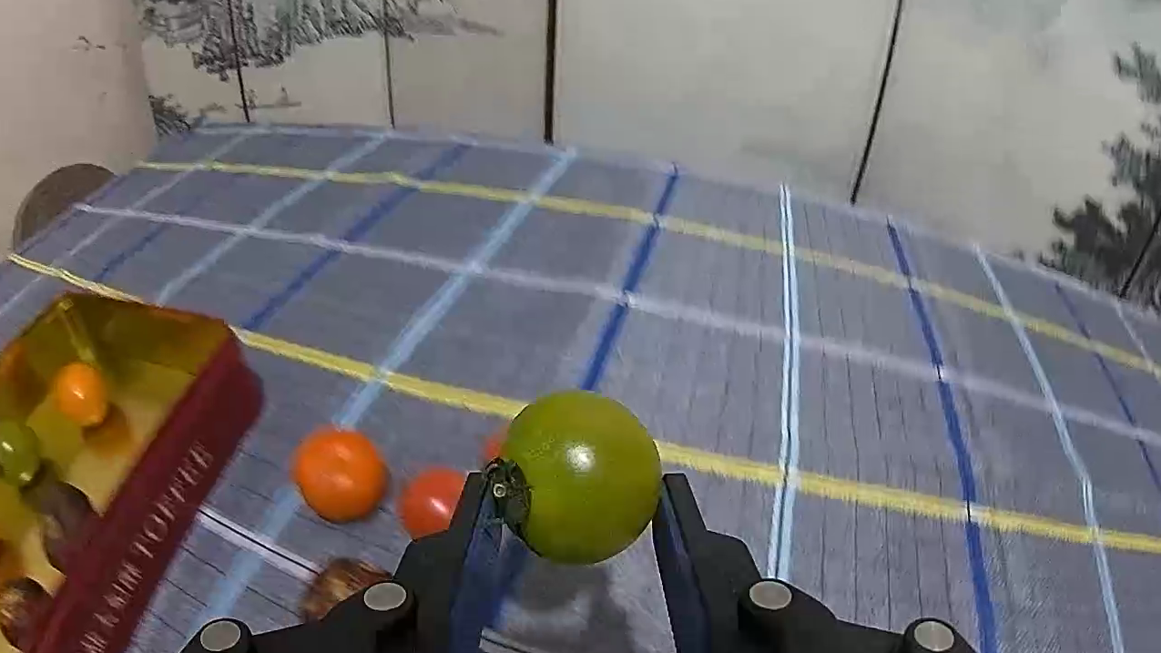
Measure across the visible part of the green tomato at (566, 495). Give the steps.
Real size ≈ 3.6 cm
Edge pixels: (535, 554), (618, 401)
Apparent size = √((618 - 535)² + (554 - 401)²) = 174 px
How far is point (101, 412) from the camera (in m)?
0.23
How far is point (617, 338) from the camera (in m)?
0.32
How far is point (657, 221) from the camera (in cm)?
42.4
